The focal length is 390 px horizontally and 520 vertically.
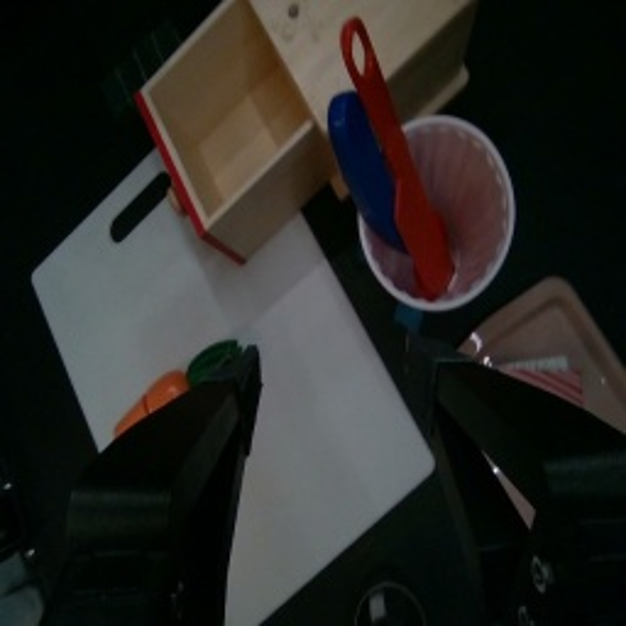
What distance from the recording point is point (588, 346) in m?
0.34

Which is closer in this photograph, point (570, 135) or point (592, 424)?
point (592, 424)

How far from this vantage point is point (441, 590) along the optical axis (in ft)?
1.09

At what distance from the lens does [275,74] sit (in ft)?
1.31

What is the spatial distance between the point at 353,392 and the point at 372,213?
152 millimetres

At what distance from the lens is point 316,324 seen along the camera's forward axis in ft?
1.23

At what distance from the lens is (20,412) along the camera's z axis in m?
0.41

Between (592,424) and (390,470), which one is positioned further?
(390,470)

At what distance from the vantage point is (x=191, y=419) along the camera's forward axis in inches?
3.61

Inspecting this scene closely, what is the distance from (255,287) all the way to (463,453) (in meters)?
0.30

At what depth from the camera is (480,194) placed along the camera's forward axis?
0.27 metres

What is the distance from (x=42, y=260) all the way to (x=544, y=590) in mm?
515

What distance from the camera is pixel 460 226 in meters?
0.31

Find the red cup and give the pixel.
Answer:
(443,209)

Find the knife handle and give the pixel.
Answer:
[392, 152]

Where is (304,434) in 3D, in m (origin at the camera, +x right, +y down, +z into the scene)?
(-0.008, 0.085, 0.365)

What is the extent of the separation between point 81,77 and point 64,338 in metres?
0.24

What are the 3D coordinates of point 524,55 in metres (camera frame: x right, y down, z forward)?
(0.214, -0.196, 0.384)

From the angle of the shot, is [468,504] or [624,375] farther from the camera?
[624,375]
